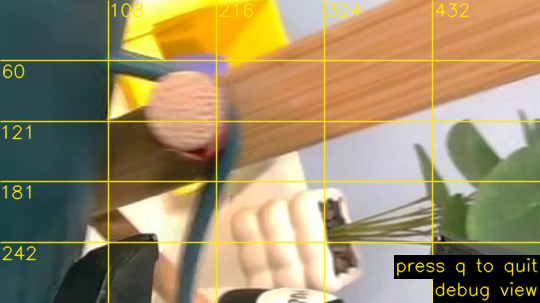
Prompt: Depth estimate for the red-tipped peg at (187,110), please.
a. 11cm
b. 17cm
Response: a

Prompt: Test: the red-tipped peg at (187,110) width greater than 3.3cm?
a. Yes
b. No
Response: b

